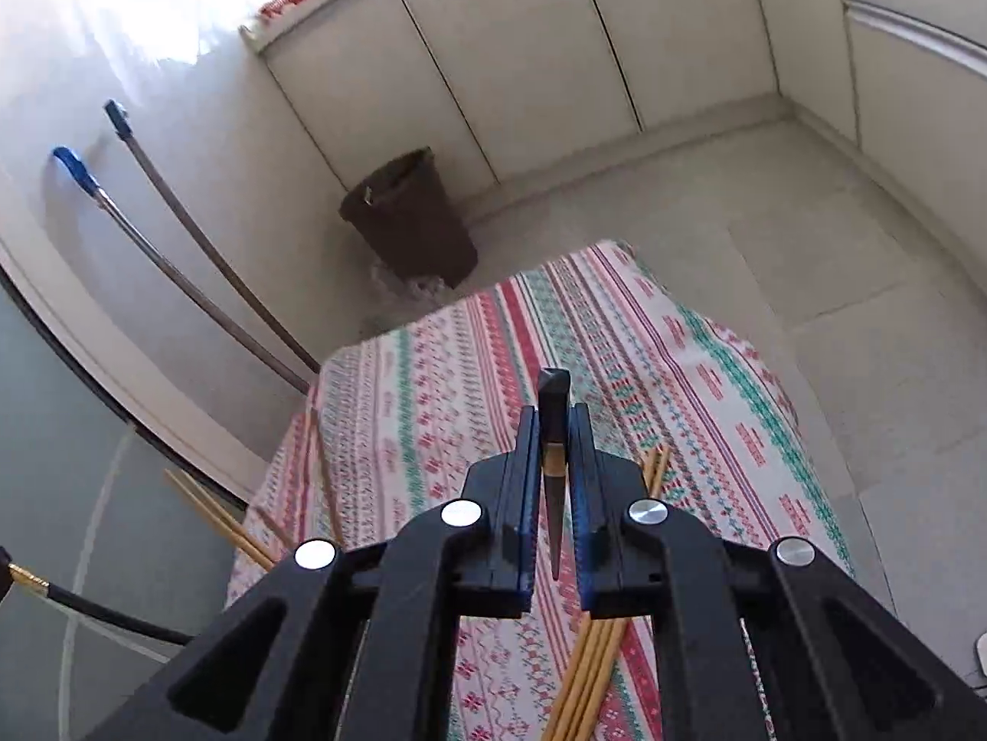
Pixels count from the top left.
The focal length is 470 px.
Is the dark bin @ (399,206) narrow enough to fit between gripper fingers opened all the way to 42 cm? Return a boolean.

True

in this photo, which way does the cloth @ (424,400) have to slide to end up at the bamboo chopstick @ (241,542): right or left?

Left.

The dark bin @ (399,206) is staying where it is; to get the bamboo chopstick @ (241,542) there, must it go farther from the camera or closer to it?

Farther.

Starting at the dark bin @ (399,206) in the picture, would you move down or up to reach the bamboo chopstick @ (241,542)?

Down.

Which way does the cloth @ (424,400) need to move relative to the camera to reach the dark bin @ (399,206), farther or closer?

Farther.

